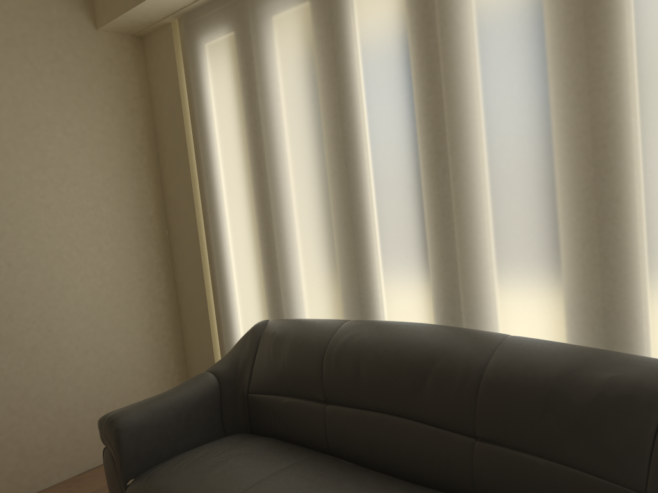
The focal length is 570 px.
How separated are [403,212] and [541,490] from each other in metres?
1.19

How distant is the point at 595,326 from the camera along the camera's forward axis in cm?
198

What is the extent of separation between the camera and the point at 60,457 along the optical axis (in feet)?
10.7

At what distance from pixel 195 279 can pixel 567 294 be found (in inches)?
92.4

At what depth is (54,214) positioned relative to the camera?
10.7ft

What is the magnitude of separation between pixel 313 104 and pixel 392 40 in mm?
520

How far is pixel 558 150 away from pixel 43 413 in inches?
117

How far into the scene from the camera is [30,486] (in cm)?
314

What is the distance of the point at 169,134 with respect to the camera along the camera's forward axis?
3607mm

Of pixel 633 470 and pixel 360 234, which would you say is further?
pixel 360 234

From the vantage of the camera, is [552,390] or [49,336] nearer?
[552,390]

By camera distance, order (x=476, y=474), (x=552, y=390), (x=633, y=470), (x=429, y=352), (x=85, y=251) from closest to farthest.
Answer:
(x=633, y=470) → (x=552, y=390) → (x=476, y=474) → (x=429, y=352) → (x=85, y=251)

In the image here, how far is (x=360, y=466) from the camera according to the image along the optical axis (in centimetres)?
217

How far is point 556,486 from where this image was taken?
66.0 inches

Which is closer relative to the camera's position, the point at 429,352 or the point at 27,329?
the point at 429,352

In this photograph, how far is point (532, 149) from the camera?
204 cm

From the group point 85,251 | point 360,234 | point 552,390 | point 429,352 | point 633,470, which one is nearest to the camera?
point 633,470

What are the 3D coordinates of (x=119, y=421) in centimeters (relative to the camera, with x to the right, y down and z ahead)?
(-87, 73, 237)

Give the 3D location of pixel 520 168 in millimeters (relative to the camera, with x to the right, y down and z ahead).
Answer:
(697, -285, 2079)

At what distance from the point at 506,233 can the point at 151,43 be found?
8.60ft

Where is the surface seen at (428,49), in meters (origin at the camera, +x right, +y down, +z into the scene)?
(0.40, -0.78, 2.26)

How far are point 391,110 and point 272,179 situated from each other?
827mm

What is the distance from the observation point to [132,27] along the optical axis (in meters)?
3.46
